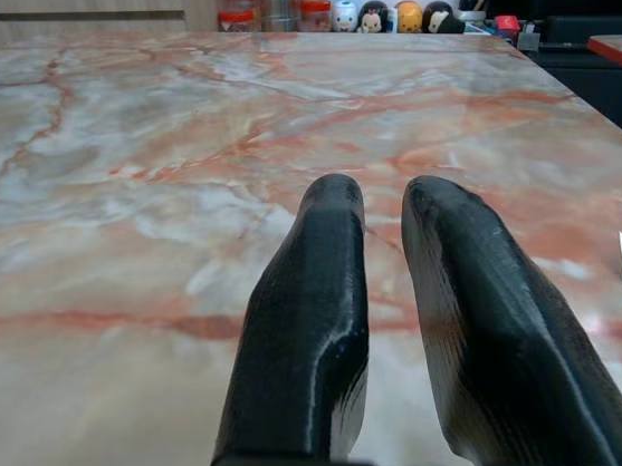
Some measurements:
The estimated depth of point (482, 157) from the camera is 36.8 cm.
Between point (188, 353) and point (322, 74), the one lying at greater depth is point (322, 74).
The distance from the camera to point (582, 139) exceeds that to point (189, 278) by 14.7 cm.
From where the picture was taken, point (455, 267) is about 6.6 cm away.
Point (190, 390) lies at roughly 19.2 cm from the camera.
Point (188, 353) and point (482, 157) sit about 28.0 cm from each other.
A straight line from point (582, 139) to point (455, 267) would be 40.9 cm long.
